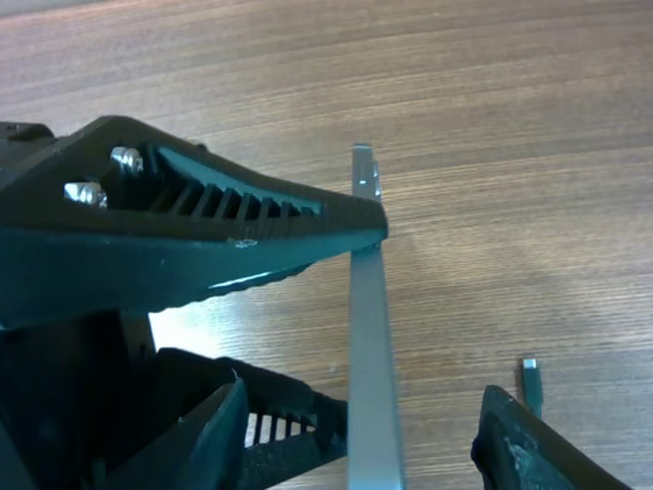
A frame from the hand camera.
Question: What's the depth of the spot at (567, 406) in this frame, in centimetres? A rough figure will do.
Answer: 28 cm

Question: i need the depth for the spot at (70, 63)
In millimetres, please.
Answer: 447 mm

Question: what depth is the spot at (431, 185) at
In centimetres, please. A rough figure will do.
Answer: 34 cm

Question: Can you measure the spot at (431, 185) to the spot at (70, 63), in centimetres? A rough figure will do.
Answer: 37 cm

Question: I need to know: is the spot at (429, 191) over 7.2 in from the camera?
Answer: yep

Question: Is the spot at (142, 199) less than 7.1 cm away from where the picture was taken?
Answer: nope

